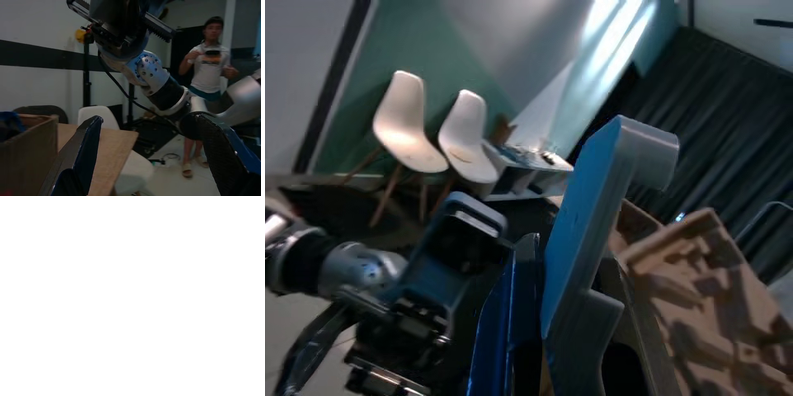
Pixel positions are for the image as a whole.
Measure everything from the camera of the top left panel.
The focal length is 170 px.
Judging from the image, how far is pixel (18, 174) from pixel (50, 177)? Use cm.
19.6
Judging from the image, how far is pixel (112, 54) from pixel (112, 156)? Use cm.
40.3
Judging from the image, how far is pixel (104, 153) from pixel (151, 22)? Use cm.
47.5
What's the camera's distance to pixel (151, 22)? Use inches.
6.7
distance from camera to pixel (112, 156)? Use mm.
536
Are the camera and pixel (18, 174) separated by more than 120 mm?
yes
